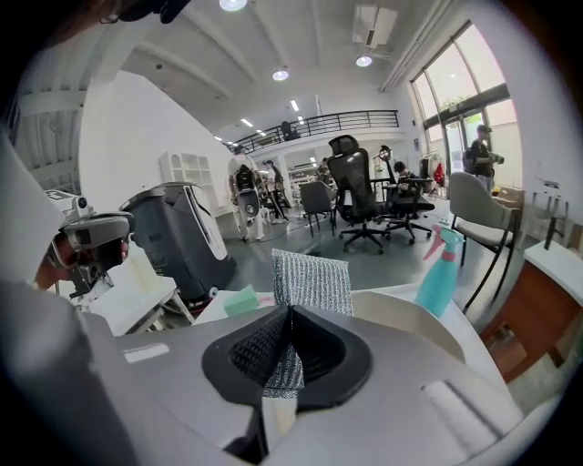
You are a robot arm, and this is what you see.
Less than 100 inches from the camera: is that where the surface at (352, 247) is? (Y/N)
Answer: Y
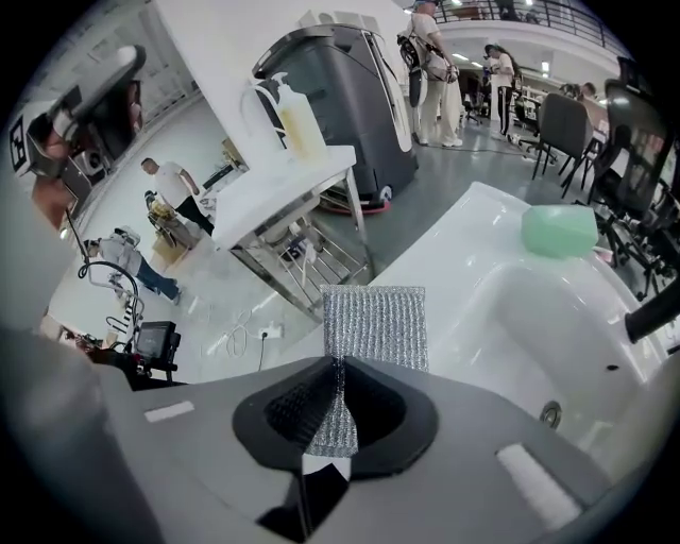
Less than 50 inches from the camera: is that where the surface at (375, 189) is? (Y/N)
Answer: Y
